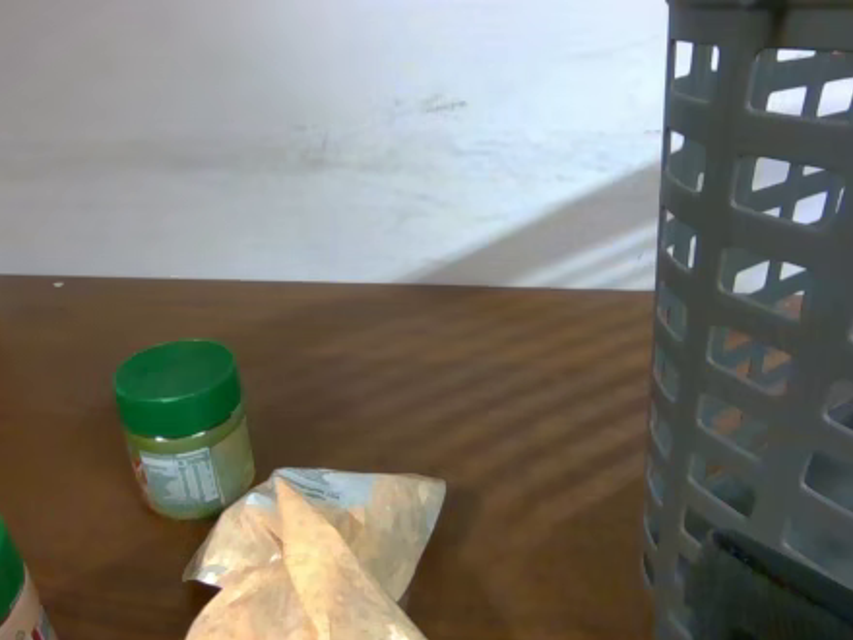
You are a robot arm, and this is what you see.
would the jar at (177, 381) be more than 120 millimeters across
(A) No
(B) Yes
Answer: (A)
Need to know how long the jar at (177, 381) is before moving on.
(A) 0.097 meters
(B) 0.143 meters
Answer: (A)
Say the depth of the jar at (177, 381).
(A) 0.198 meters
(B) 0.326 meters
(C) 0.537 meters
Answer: (B)
